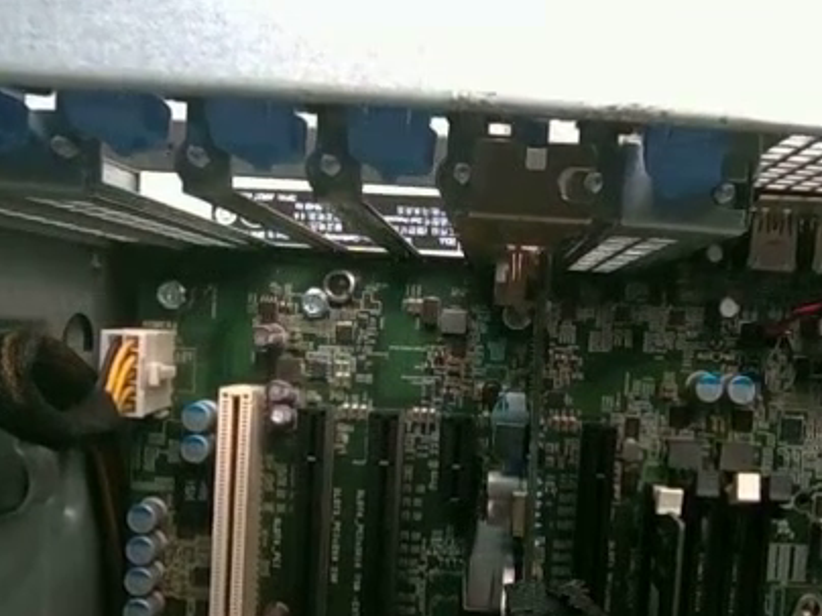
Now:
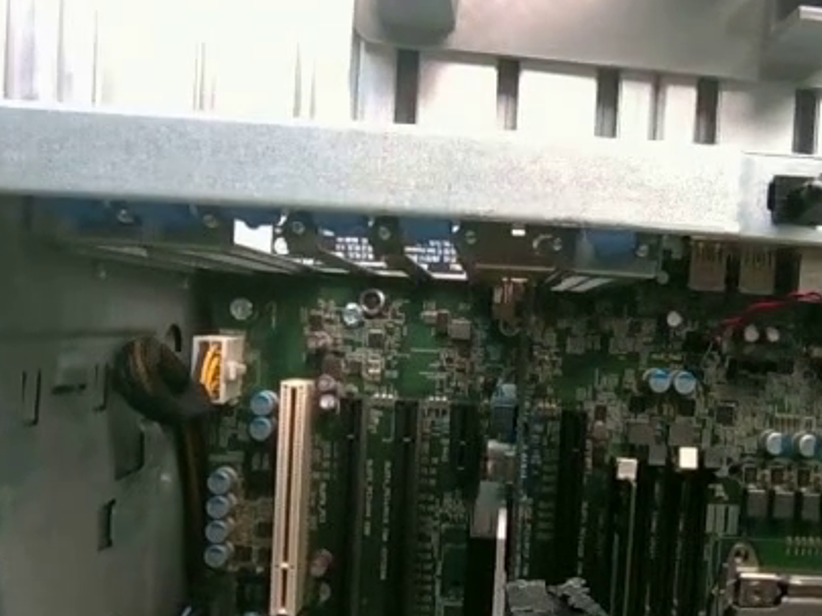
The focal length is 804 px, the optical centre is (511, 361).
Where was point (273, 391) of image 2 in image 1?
[212, 400]
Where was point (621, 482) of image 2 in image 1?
[661, 518]
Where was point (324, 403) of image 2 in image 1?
[277, 416]
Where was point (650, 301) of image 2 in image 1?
[696, 285]
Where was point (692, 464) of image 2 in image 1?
[754, 495]
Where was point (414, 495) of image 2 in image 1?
[393, 532]
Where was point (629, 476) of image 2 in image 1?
[673, 511]
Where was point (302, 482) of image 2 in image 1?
[248, 517]
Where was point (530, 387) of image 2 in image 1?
[542, 395]
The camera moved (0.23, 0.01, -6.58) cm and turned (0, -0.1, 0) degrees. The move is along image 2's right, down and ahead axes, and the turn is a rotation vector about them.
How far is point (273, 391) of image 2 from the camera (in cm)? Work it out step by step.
Same point in image 1: (212, 400)
Lens distortion: small
Corrected for the turn = (212, 400) rotated by (0, 0.1, 0) degrees = (214, 400)
Shift in x = 214 - 273 = -59 px
Pixels from centre = 214 - 511 = -297 px
Depth = (focal length × move right - pixels from centre × move ahead) / shift = (804 × 0.23 - (-297) × (-6.58)) / (-59) = (184.92 - 1954.26) / (-59) = -1769.34 / (-59) = 30.0 cm
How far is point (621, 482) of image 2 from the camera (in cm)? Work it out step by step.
Same point in image 1: (661, 518)
Lens distortion: small
Corrected for the turn = (661, 518) rotated by (0, 0.1, 0) degrees = (662, 518)
Shift in x = 662 - 621 = 41 px
Pixels from centre = 662 - 511 = 151 px
Depth = (focal length × move right - pixels from centre × move ahead) / shift = (804 × 0.23 - 151 × (-6.58)) / 41 = (184.92 - (-993.58)) / 41 = 1178.5 / 41 = 28.7 cm
